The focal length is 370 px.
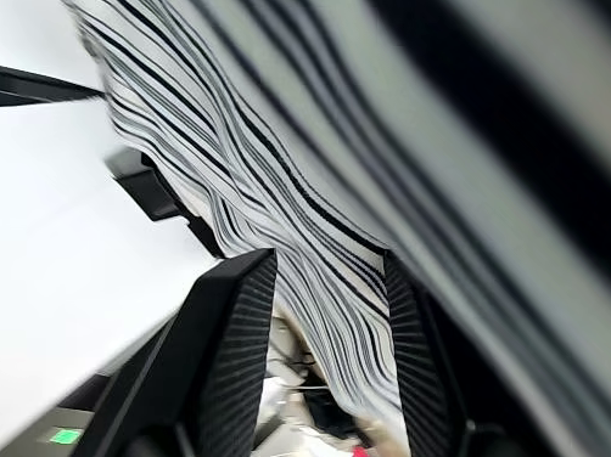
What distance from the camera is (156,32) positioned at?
5.42 inches

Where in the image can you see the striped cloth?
(461, 113)

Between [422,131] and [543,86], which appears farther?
[422,131]

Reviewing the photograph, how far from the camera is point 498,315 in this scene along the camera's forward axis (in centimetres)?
6.2

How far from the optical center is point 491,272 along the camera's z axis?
62mm

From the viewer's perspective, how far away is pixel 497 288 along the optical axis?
0.062 meters

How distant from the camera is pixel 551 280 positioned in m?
0.058

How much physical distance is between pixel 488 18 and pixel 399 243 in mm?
40

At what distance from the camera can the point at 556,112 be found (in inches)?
1.69

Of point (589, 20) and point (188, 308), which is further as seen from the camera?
point (188, 308)

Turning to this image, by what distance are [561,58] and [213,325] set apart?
2.43 inches

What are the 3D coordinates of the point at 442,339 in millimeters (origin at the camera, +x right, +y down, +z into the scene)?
(24, 20, 62)

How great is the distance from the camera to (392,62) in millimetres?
65

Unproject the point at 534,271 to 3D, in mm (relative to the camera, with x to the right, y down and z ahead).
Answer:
(39, 7, 59)

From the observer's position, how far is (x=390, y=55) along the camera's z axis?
2.59 inches

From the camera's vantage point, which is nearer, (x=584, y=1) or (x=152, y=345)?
(x=584, y=1)
